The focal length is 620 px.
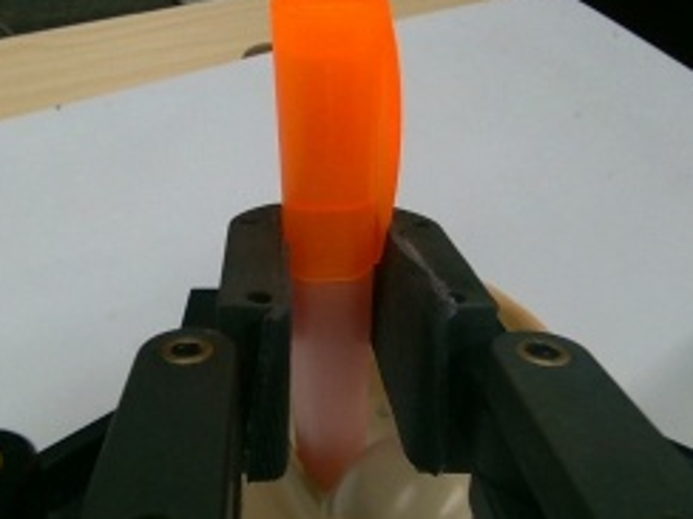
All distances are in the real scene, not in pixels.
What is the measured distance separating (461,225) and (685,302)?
0.348ft

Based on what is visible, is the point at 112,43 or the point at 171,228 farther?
the point at 112,43

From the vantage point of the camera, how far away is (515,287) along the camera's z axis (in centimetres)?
27.4

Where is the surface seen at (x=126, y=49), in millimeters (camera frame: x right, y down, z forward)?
(-132, -126, 357)

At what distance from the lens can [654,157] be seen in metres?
0.364

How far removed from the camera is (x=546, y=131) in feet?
1.171

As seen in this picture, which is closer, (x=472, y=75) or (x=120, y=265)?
(x=120, y=265)

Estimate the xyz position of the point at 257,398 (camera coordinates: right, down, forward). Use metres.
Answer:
(-0.012, 0.018, 0.079)

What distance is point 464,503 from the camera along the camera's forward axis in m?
0.085

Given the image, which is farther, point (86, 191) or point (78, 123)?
point (78, 123)

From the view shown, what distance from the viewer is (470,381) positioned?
8.1 cm

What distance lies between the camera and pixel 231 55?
0.375m

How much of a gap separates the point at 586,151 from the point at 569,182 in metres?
0.035

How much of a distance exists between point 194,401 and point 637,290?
0.884 feet

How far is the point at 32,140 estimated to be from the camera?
0.265 m

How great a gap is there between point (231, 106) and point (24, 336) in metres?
0.158

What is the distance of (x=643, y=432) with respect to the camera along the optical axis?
63mm
